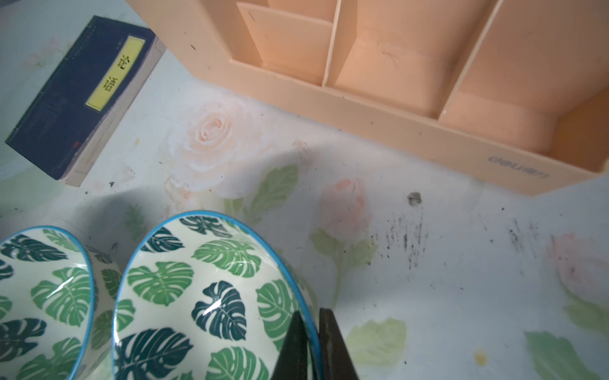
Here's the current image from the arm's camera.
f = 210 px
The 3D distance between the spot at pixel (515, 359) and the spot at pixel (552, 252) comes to seven centimetres.
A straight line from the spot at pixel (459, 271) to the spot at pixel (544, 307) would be five centimetres long.
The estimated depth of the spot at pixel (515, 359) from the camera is fourteen centimetres.
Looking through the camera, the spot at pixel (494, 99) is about seventeen centimetres away.
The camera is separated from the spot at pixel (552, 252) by fifteen centimetres.
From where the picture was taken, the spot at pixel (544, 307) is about fourteen centimetres away.
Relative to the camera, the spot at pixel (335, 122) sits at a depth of eighteen centimetres.
